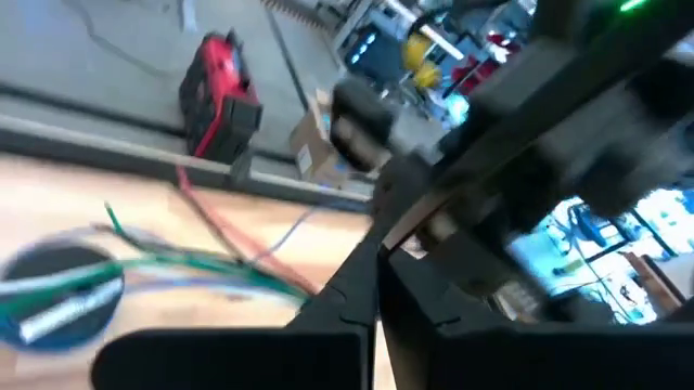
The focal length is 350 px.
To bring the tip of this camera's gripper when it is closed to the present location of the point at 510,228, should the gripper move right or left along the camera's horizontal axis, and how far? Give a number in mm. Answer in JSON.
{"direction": "right", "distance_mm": 63}

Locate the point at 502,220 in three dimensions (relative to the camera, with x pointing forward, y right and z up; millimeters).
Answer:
(159, 69, -10)

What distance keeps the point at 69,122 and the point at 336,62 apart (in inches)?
102.31

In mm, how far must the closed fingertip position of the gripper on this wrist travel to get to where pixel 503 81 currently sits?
81

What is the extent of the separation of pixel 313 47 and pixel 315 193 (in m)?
3.173

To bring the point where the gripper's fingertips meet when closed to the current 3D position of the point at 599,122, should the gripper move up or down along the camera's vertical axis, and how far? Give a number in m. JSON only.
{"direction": "up", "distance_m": 0.045}

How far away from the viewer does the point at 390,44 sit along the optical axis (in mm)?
3305

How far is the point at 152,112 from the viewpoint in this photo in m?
1.570

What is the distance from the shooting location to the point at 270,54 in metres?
2.674

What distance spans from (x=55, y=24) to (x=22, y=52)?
0.277 m

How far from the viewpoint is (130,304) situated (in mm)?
291

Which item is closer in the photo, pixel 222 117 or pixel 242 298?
pixel 242 298

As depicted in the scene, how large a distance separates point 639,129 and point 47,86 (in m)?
1.772

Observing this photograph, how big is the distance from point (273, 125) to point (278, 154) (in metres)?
0.253

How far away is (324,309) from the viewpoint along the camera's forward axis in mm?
64

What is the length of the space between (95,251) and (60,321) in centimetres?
5.6

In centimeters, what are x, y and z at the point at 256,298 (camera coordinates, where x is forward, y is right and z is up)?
(37.1, -9.8, -10.7)

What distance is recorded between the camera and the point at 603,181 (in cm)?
11.9

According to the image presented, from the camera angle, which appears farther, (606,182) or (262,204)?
(262,204)

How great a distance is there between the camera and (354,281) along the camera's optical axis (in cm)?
7.6

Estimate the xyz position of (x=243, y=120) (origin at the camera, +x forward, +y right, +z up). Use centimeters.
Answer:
(133.3, -40.3, 29.4)

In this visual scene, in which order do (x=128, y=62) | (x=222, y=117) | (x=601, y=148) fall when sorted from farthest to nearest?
(x=128, y=62), (x=222, y=117), (x=601, y=148)

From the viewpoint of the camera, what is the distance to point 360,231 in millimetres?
569

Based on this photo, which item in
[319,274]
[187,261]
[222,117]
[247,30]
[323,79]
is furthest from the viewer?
[323,79]

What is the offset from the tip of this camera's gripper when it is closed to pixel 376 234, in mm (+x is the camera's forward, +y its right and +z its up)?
(58, 3, 2)

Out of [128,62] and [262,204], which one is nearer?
[262,204]

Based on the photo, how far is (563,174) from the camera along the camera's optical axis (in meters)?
0.121
